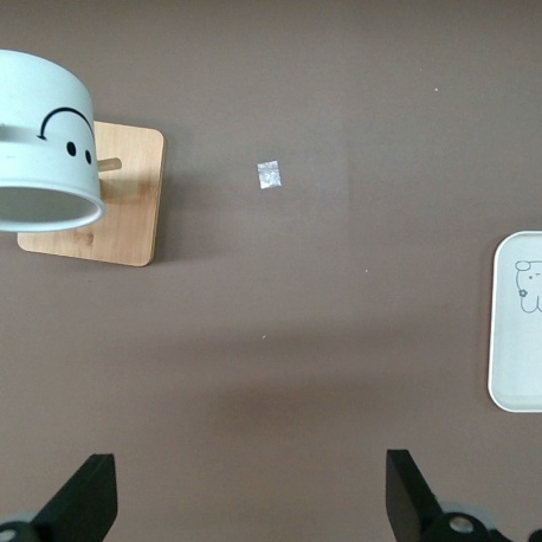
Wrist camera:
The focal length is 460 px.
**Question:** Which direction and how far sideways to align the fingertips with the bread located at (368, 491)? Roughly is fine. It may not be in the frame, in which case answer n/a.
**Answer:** n/a

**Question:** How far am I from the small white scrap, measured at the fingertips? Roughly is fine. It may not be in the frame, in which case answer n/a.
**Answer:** 43 centimeters

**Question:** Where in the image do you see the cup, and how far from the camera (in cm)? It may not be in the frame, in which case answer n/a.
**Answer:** (20, 142), 26 centimeters

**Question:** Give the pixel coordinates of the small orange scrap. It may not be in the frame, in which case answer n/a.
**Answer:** n/a

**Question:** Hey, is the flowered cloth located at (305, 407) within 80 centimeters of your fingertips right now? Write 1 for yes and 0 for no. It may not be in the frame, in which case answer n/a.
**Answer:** n/a

